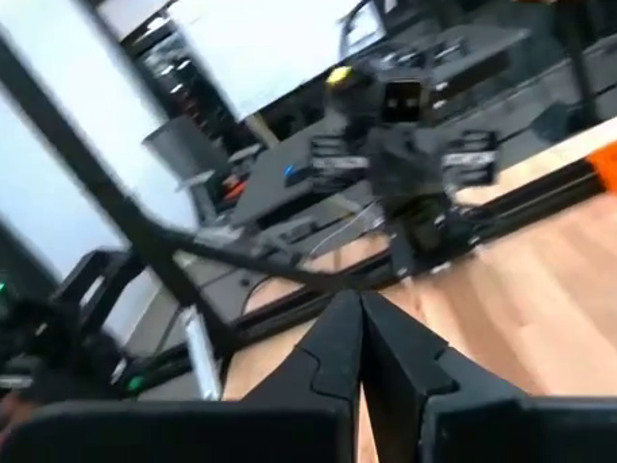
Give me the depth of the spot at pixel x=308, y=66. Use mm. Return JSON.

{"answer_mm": 3001}

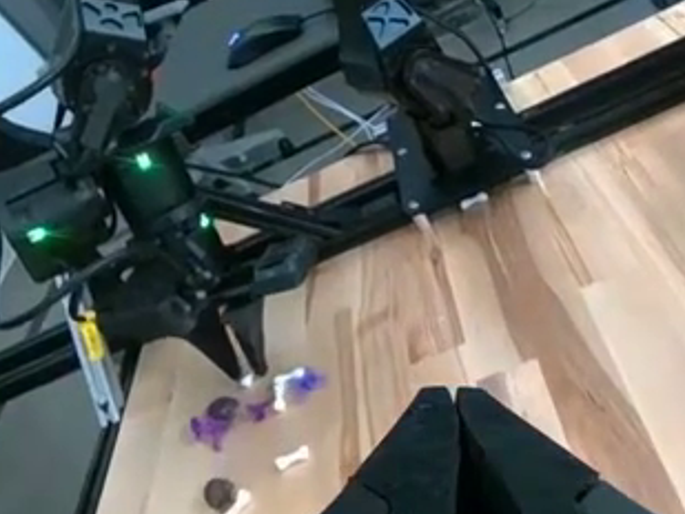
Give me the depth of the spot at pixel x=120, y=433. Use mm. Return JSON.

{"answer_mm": 627}

